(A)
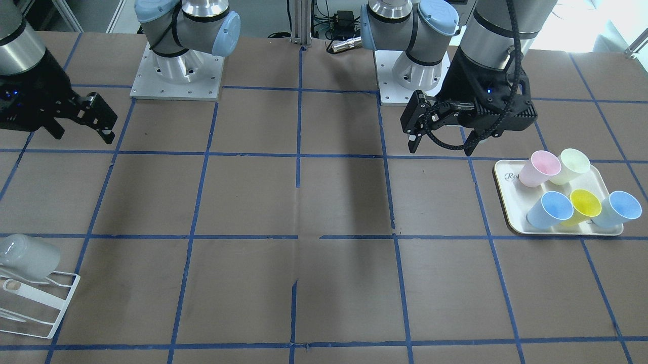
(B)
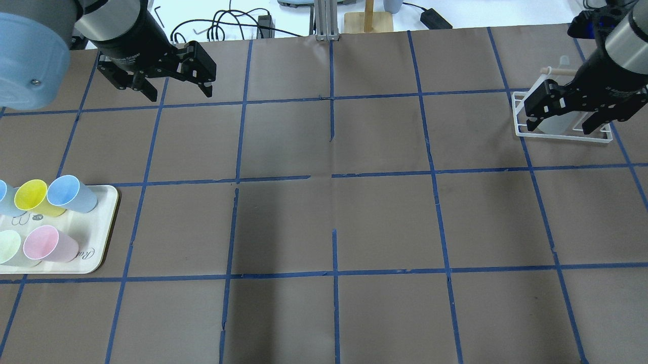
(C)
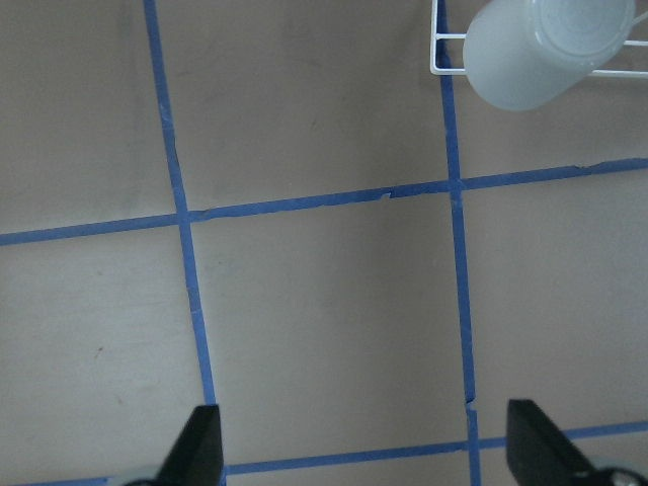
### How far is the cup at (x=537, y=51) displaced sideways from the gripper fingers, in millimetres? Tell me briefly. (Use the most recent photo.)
97mm right or so.

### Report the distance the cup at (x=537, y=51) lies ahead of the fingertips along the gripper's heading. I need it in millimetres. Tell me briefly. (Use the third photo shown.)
Roughly 100mm.

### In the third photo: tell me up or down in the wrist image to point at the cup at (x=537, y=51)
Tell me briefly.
Up, in its own frame.

